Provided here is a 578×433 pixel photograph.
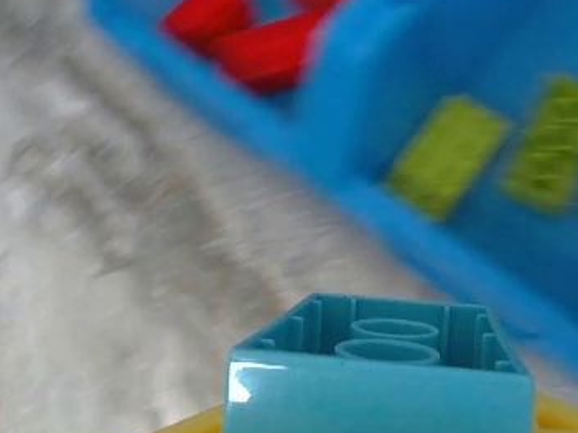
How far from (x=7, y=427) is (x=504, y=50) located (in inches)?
12.23

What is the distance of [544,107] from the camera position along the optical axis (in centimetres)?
29.7

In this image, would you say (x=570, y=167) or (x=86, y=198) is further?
(x=86, y=198)

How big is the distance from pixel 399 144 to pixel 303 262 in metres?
0.076

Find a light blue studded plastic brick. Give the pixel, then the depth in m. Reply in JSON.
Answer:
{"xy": [379, 425], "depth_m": 0.065}

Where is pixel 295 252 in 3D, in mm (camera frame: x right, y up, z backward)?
(4, -18, -325)

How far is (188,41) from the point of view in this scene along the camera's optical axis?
346 mm

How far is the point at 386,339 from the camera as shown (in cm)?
9.0

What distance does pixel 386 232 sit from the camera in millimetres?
266

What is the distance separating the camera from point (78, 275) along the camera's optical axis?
13.61 inches

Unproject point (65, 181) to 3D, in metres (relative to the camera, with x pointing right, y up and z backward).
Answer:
(-0.121, 0.020, -0.368)

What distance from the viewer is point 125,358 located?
32.5 cm

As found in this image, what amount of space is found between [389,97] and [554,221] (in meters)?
0.109

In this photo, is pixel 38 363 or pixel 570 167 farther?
pixel 38 363

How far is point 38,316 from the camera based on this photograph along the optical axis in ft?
1.124

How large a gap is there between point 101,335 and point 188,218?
7.1 centimetres

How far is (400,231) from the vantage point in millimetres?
258

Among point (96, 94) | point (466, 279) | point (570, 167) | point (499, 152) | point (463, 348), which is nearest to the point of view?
point (463, 348)
